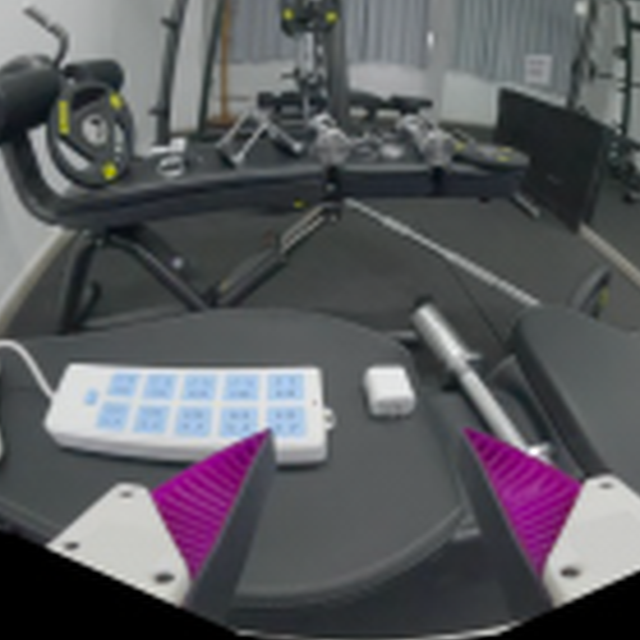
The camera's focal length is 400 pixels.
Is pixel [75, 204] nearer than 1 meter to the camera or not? Yes.
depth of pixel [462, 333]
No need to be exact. 134 centimeters.
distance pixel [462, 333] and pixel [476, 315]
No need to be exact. 13 centimeters.
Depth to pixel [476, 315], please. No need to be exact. 142 centimeters.
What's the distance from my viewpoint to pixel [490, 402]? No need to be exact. 46 centimeters.
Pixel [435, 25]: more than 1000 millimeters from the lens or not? Yes.
